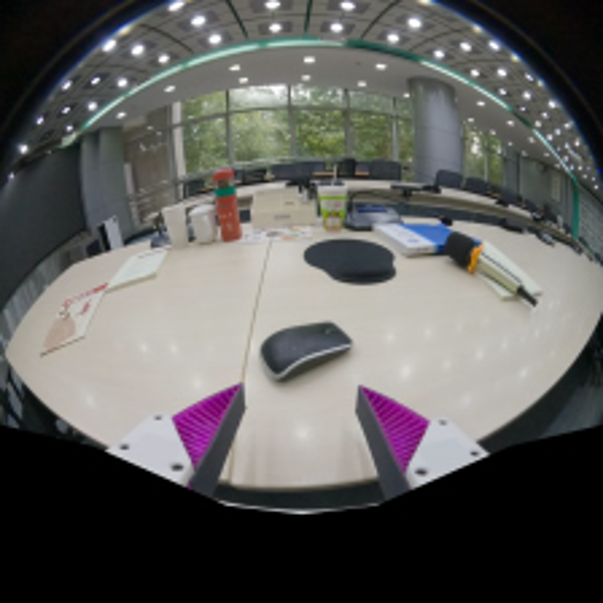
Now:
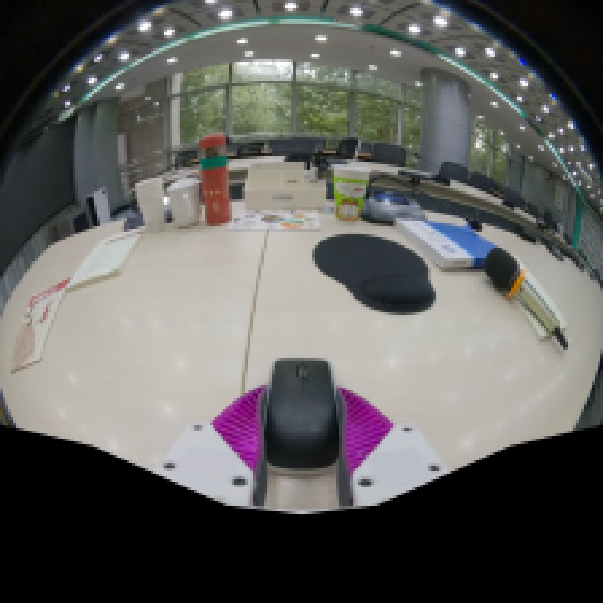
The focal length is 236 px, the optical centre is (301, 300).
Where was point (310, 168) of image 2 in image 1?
[303, 191]
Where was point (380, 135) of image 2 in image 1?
[379, 152]
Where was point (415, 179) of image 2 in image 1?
[407, 191]
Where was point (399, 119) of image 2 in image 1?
[394, 133]
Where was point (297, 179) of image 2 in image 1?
[293, 200]
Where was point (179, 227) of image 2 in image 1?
[200, 244]
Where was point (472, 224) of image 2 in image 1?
[443, 221]
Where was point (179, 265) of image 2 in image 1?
[204, 268]
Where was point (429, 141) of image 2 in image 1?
[423, 152]
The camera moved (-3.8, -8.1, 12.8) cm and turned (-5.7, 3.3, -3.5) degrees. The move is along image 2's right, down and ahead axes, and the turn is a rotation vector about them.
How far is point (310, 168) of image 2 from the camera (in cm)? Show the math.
Same point in image 1: (303, 191)
Lens distortion: too large to triangulate
Estimated depth ≈ 60.5 cm
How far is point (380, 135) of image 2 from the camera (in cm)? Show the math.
Same point in image 1: (379, 152)
Lens distortion: too large to triangulate
Estimated depth ≈ 435.7 cm
